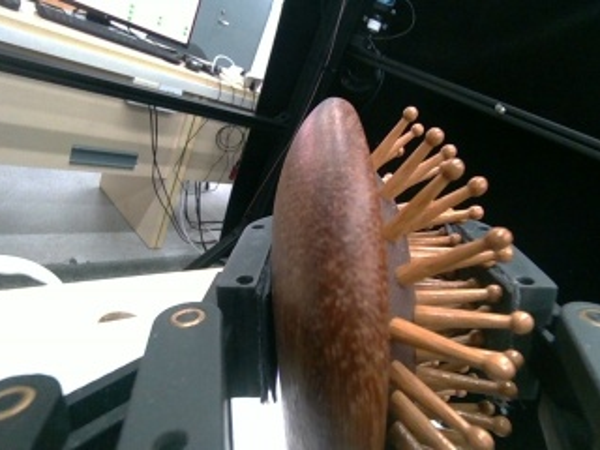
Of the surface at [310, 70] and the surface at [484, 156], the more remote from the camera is the surface at [310, 70].
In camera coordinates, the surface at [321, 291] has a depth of seven centimetres.
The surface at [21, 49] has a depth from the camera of one hundred eight centimetres.
